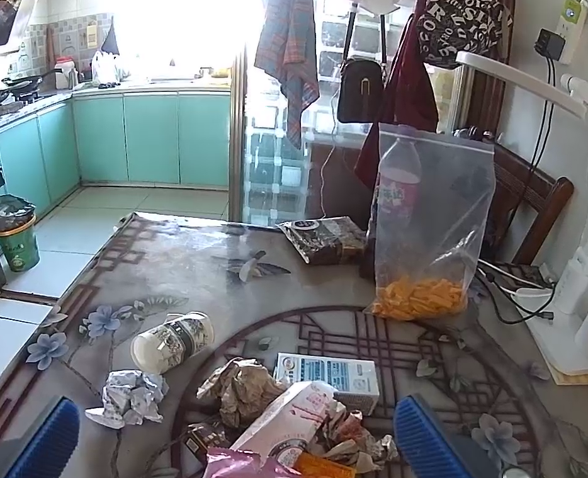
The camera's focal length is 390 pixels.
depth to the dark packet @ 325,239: 660 mm.
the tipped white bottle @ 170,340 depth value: 400 mm.
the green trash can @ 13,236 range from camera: 1606 mm.
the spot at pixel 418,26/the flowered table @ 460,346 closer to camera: The flowered table @ 460,346.
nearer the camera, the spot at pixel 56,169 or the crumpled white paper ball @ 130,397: The crumpled white paper ball @ 130,397.
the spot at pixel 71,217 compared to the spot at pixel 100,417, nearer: The spot at pixel 100,417.
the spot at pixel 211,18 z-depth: 2549 mm.
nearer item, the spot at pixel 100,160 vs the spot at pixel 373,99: The spot at pixel 373,99.
